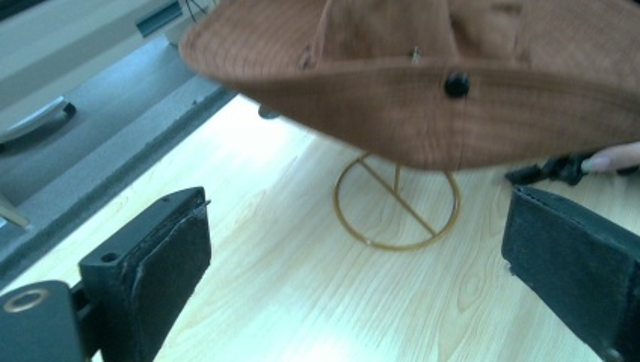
closer: pixel column 443, row 82 or pixel column 440, row 338: pixel column 443, row 82
closer: pixel column 447, row 249 or pixel column 498, row 131: pixel column 498, row 131
closer: pixel column 82, row 39 or pixel column 165, row 124: pixel column 82, row 39
pixel column 263, row 184 z distance from camera (centimeters): 46.6
pixel column 165, row 124 to pixel column 263, row 184 dist (centimeters): 120.2
